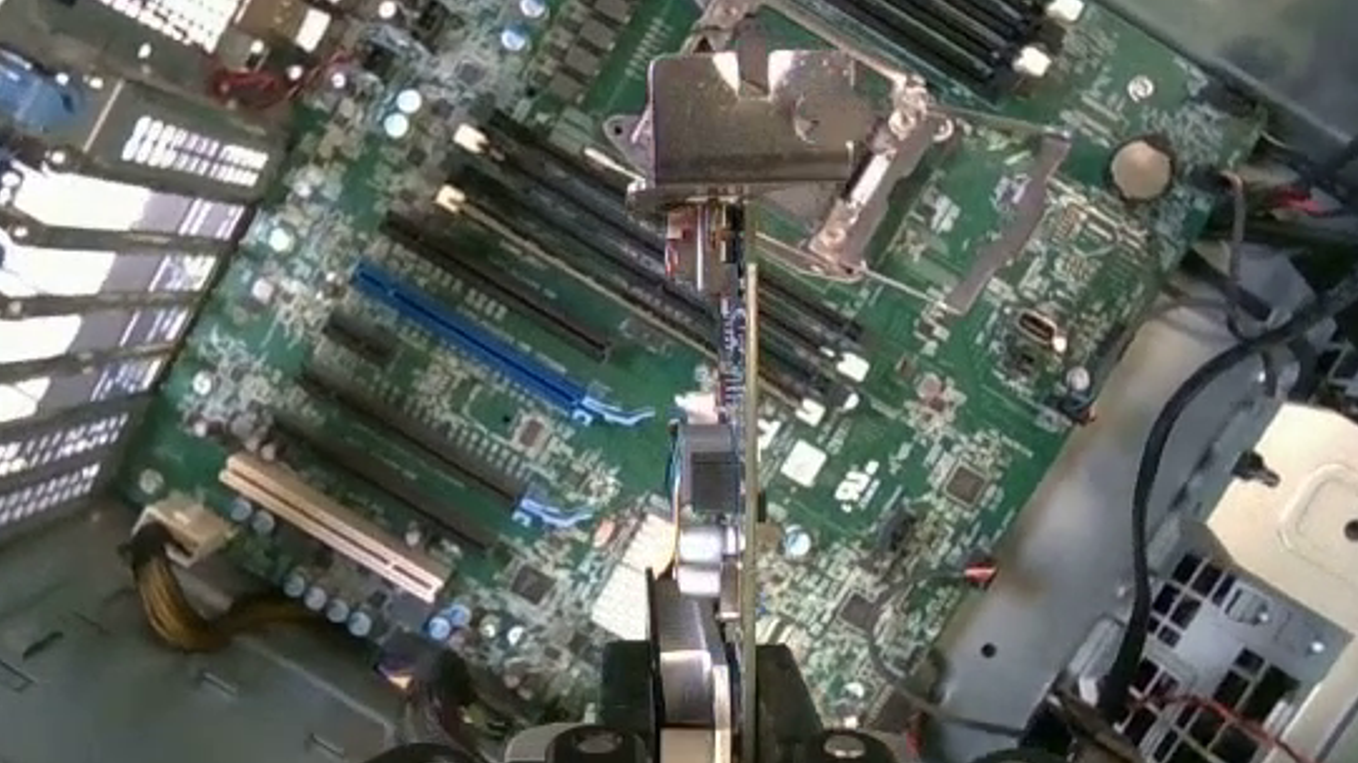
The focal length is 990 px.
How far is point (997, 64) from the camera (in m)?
0.322
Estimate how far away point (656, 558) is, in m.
0.347
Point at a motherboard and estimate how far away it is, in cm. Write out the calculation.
Pixel: (443, 362)
Endpoints: (313, 77), (1032, 494)
Span in pixels = √((1032 - 313)² + (494 - 77)²) = 831 px
True span ≈ 28.8 cm
Depth = focal length · true span / span in pixels = 990 · 28.8 / 831 = 34.3 cm
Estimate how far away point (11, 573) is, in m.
0.294
